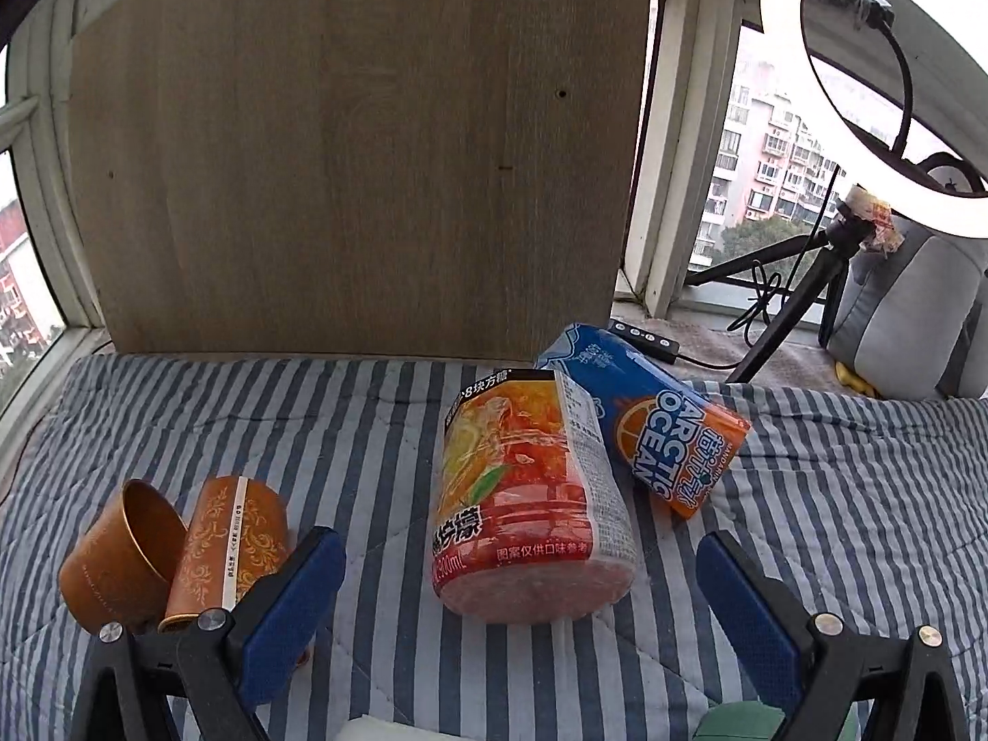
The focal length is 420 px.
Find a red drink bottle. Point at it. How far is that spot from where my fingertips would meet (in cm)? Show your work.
Where the fingertips would meet: at (522, 525), depth ~ 12.9 cm
Red drink bottle: at (530, 502), depth ~ 14.7 cm
Ahead = object depth - fingertip depth = 14.7 - 12.9 = 1.8 cm
Right of the fingertips ~ 0.3 cm
Down from the fingertips ~ -0.3 cm
Total distance = sqrt(ahead**2 + right**2 + down**2) = sqrt(1.8**2 + 0.3**2 + (-0.3)**2) = 1.8 cm
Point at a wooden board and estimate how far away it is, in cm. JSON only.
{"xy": [352, 141], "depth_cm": 23.0}
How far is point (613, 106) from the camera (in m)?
0.216
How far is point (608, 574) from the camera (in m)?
0.145
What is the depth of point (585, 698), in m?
0.163
